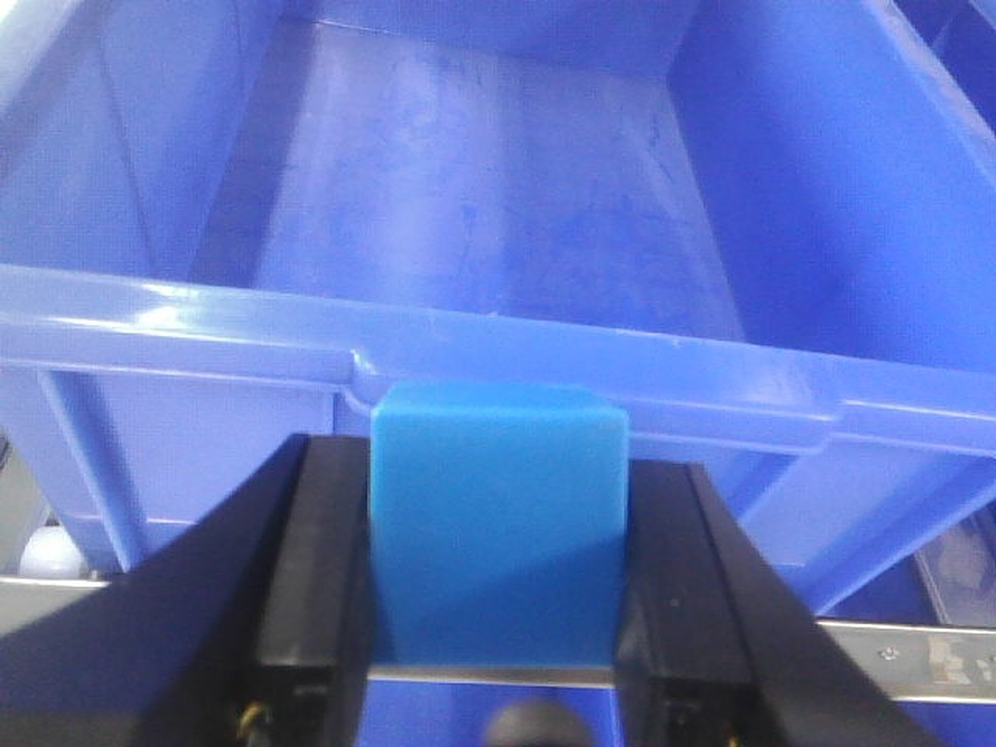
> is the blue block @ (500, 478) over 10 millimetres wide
yes
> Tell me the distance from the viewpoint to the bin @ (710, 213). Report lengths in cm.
about 51.9 centimetres
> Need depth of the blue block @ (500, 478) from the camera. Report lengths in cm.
about 9.8 centimetres
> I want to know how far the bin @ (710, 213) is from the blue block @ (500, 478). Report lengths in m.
about 0.460 metres
